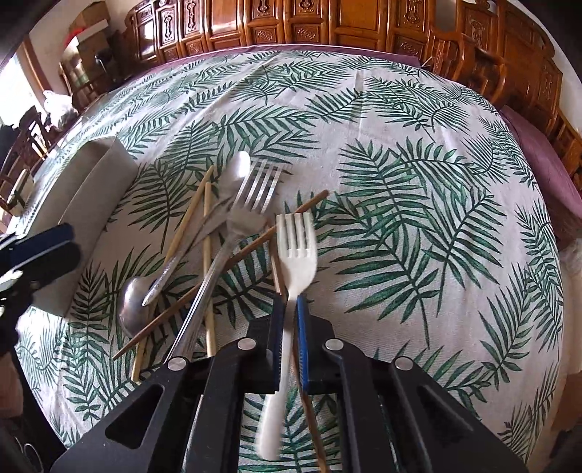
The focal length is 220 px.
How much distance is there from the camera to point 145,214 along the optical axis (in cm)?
17.9

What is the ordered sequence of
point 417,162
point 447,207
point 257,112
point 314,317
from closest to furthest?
1. point 314,317
2. point 447,207
3. point 417,162
4. point 257,112

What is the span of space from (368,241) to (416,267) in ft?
0.13

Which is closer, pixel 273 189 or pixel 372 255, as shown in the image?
pixel 372 255

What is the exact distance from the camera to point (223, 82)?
0.30m

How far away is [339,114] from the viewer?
21.9 centimetres

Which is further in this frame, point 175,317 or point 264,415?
point 175,317

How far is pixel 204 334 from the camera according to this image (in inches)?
5.09

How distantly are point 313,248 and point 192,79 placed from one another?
1.482 feet

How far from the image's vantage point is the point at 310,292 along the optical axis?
13.7 centimetres

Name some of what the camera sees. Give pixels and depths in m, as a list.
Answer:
- white plastic fork [297, 247]: 0.141 m
- metal fork [255, 197]: 0.167 m

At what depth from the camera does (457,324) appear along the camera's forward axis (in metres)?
0.12

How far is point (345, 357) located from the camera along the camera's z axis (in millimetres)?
69

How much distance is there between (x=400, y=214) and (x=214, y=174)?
0.16m

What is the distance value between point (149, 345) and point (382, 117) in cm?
31.6

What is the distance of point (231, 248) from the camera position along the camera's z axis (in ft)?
0.49

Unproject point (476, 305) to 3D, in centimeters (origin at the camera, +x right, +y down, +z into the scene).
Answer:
(13.6, 4.4, 11.7)

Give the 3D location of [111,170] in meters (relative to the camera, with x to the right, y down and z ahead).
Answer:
(-0.185, -0.078, 0.168)
